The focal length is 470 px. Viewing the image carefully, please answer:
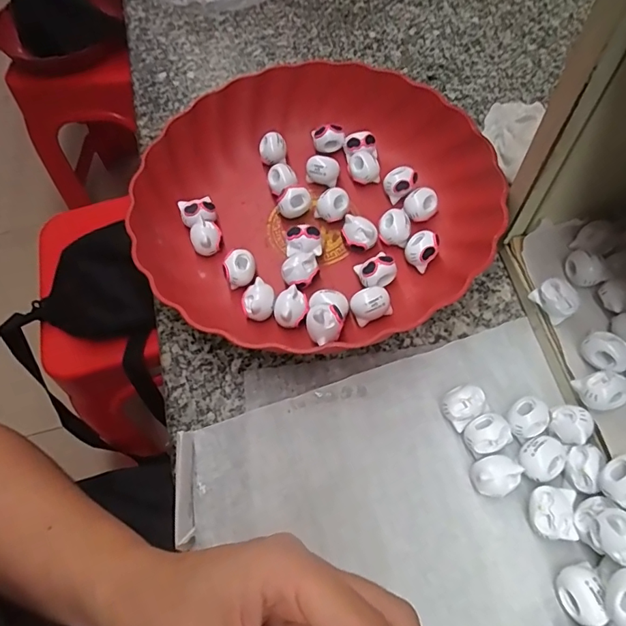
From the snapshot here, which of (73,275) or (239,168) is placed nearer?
(239,168)

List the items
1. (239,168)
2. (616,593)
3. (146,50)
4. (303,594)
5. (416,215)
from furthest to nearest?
(146,50) > (239,168) > (416,215) > (616,593) > (303,594)

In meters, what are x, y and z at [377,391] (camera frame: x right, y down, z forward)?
(0.040, 0.049, 0.295)

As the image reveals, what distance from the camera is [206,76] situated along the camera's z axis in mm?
477

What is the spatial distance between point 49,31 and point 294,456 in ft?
3.787

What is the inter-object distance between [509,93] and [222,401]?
377 mm

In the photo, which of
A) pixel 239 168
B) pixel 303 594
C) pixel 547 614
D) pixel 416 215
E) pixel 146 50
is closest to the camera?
pixel 303 594

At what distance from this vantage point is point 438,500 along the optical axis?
26.4cm

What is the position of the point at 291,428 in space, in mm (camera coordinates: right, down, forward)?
(-13, 69, 282)

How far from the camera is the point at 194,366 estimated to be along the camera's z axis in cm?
31.4

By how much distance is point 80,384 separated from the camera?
2.092ft

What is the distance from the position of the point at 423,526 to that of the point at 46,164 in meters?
1.506

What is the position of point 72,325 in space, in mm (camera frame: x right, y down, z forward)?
(-324, 17, 635)

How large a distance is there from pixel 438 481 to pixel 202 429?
0.475 ft

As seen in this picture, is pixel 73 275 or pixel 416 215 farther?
pixel 73 275

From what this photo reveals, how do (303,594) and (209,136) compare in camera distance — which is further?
(209,136)

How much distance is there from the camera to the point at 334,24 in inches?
19.98

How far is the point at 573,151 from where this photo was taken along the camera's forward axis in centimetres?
25.7

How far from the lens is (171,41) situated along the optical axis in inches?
20.04

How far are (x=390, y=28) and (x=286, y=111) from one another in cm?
19.3

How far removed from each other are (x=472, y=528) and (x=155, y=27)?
575 millimetres

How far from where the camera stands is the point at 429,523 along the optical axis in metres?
0.258

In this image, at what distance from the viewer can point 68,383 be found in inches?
24.79
